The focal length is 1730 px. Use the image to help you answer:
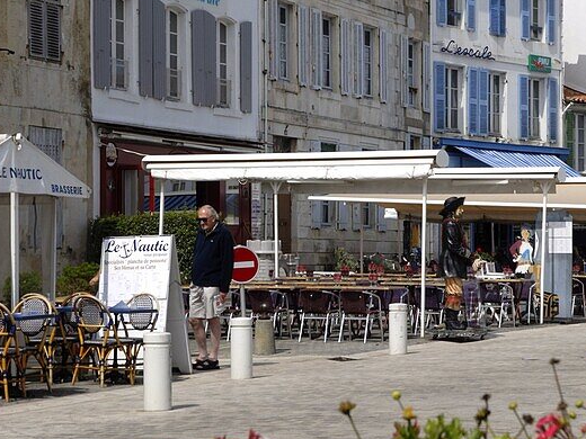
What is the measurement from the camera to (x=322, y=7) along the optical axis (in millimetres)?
40264

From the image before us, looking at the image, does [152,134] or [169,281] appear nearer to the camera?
[169,281]

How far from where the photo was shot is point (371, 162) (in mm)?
23625

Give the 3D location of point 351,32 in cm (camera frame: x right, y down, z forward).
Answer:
(139, -450, 4149)

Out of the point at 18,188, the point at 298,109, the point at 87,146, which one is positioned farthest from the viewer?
the point at 298,109

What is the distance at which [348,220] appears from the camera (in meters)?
41.7

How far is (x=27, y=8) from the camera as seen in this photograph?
29059 millimetres

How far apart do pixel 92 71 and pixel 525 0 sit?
21598mm

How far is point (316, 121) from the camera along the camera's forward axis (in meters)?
39.8

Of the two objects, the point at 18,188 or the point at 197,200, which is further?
the point at 197,200

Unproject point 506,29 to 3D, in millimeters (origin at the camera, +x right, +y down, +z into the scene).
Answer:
(6022, -5356, 48576)

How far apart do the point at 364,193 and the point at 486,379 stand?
37.6 feet

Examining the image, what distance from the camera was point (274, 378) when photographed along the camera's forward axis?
17318 millimetres

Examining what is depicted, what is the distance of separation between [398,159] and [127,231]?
800 centimetres

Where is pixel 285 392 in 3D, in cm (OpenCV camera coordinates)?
(-7, 156, 1557)

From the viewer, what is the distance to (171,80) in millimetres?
33886

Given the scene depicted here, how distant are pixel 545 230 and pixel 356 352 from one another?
7176 millimetres

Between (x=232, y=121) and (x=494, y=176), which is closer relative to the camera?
(x=494, y=176)

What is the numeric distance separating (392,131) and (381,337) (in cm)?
1991

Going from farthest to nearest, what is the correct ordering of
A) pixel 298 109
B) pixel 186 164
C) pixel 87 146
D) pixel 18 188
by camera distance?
pixel 298 109 → pixel 87 146 → pixel 186 164 → pixel 18 188

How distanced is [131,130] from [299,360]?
42.7ft

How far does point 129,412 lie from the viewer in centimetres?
1420

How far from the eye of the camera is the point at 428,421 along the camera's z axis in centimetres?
372
